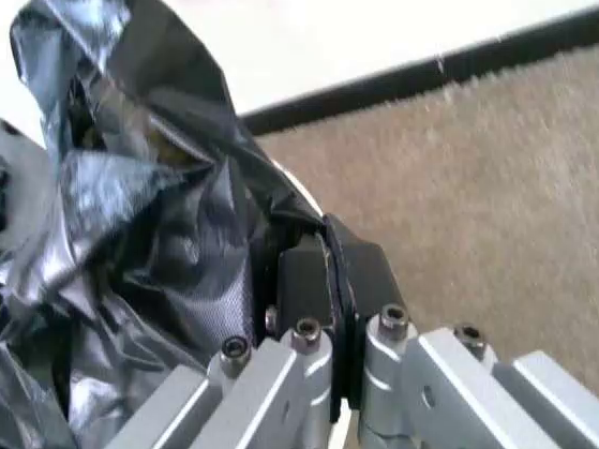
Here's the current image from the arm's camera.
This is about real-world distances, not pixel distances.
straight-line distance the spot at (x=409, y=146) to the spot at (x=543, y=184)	18.5 cm.
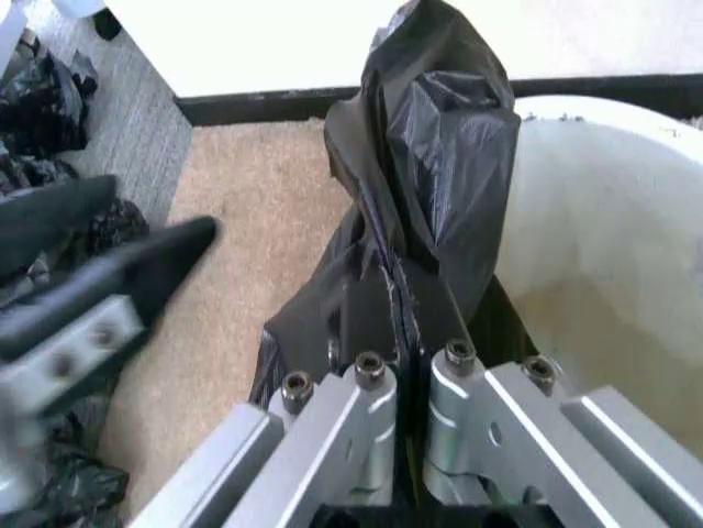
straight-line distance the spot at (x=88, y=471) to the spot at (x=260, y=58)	49.4 cm.
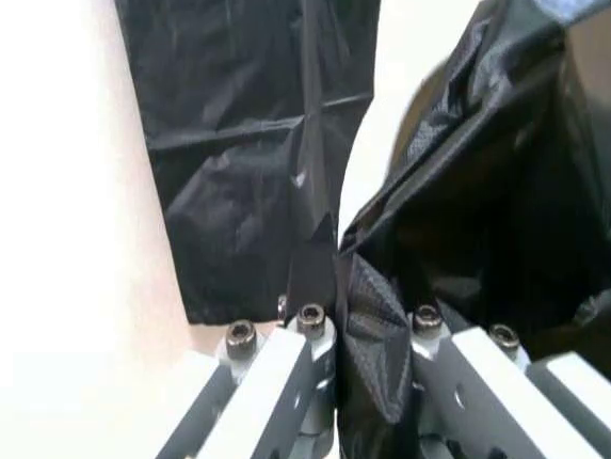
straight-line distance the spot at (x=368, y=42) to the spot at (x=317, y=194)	15.9 cm.
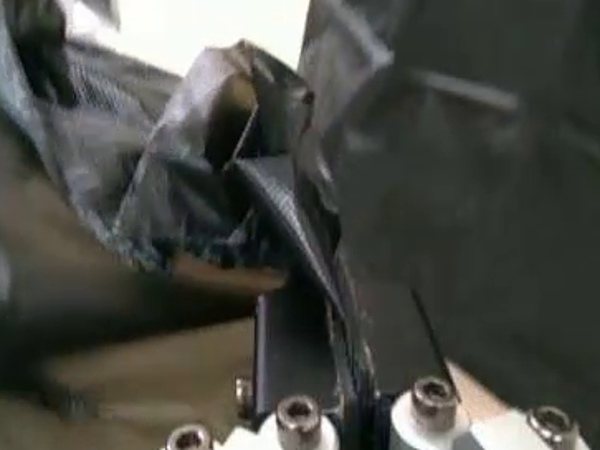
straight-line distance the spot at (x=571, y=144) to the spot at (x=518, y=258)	5.7 cm.
